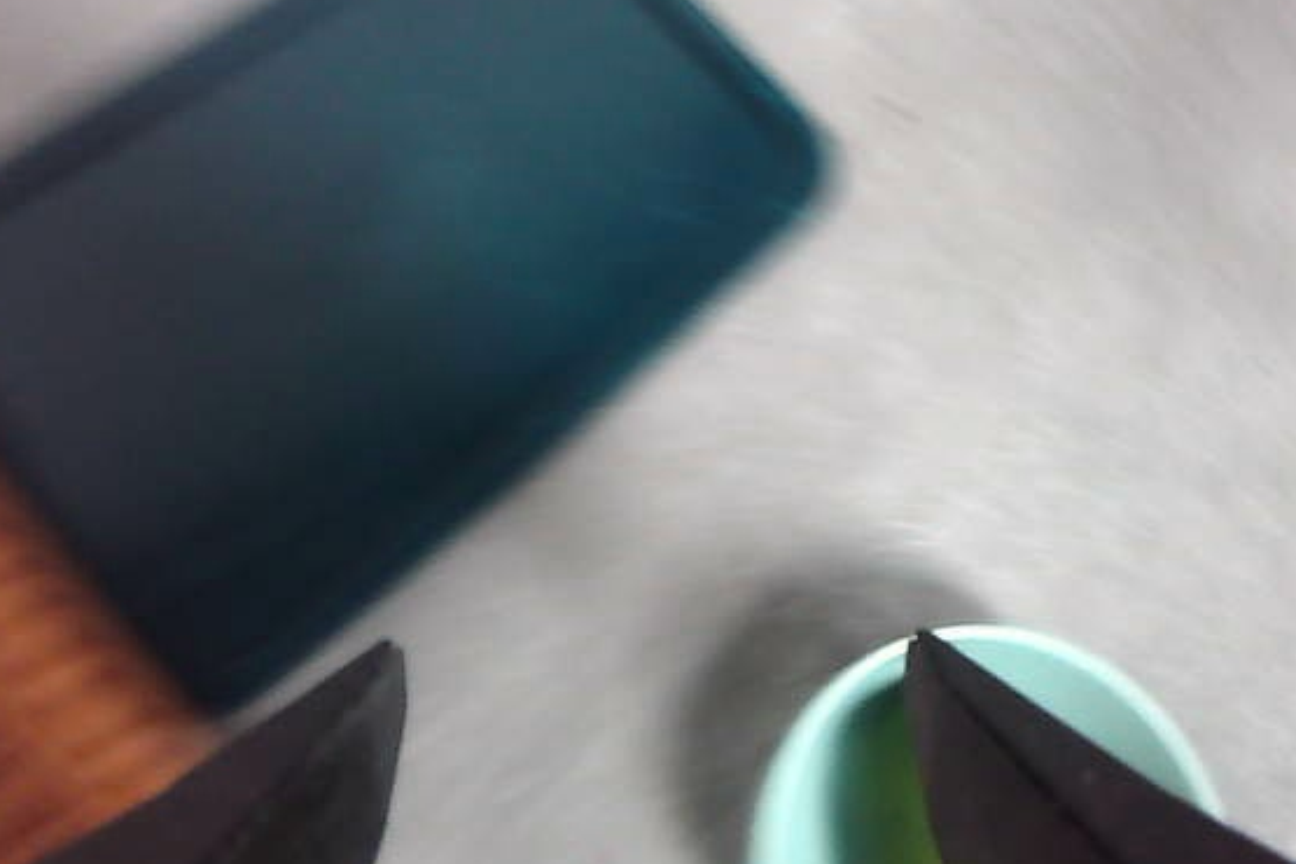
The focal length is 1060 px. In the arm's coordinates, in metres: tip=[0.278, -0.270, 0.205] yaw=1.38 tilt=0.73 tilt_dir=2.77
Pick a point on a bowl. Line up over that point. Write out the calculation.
Bowl: at (818, 834)
Where the gripper would land: (566, 748)
Error right in the image: about 0.071 m
Error up in the image: about -0.023 m
Image right, in the arm's axes = (cos(yaw), sin(yaw)) = (cos(1.38), sin(1.38)) = (0.190, 0.982)
Image up, in the arm's axes = (-sin(yaw), cos(yaw)) = (-0.982, 0.190)
Move = error right * image right + error up * image up = 0.071 * (0.190, 0.982) + (-0.023) * (-0.982, 0.190) = (0.036, 0.065) m
New position = tip + move = (0.278, -0.270) + (0.036, 0.065) = (0.314, -0.205) m
Distance to move = sqrt(0.036^2 + 0.065^2) = 0.074 m
Lined up already (within 0.02 m)? 0.074 >= 0.02, so no
